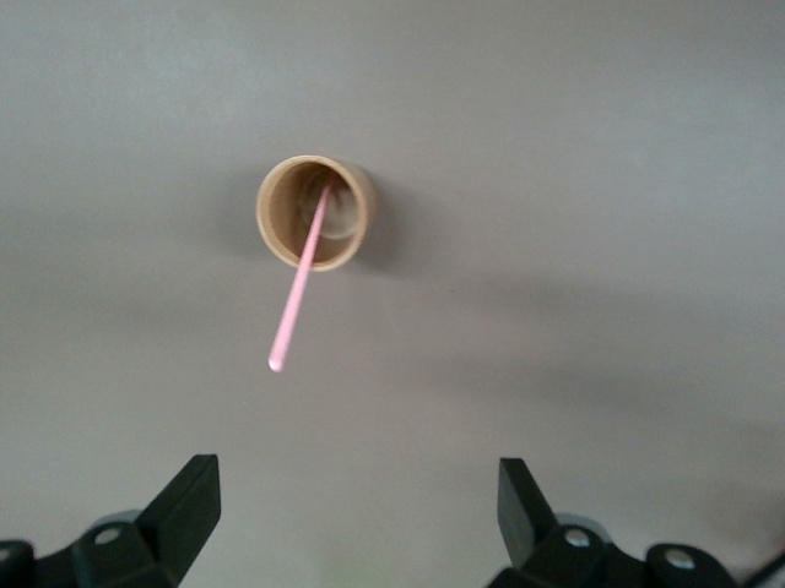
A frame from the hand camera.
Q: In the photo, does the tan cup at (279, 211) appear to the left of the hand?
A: Yes
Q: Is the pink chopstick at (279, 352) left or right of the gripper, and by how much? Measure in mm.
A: 60 mm left
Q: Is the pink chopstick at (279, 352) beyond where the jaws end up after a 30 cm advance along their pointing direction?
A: No
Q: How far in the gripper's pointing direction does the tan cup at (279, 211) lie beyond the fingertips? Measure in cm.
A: Around 23 cm
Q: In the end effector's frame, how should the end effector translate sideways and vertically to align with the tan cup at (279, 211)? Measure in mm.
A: 80 mm left, then 102 mm up
